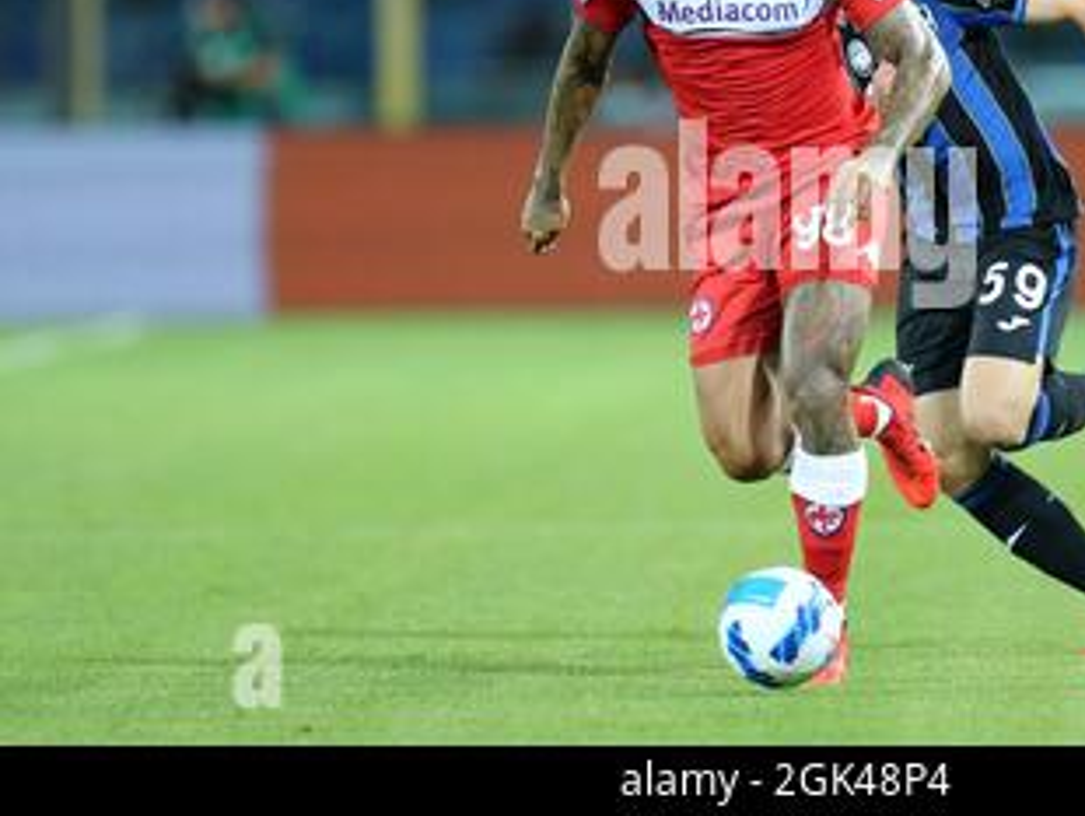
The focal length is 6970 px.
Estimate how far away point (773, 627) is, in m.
16.297
